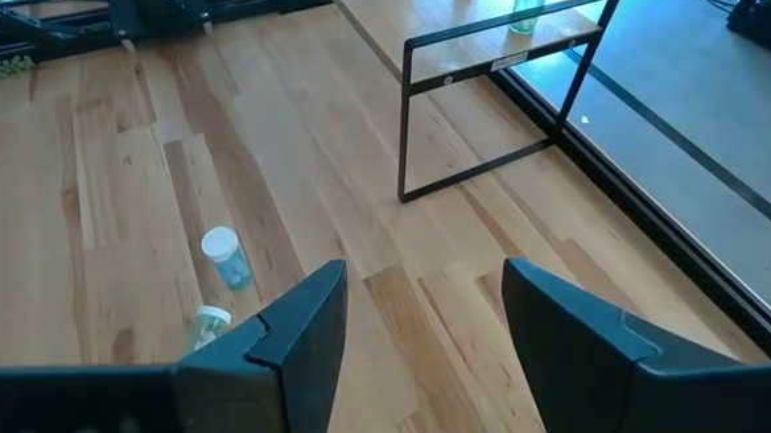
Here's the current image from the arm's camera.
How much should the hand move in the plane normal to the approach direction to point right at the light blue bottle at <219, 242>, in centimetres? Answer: The gripper should go 14.5 cm left and 9.0 cm down.
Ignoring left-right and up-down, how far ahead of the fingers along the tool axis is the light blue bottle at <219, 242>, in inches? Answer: 8.0 in more.
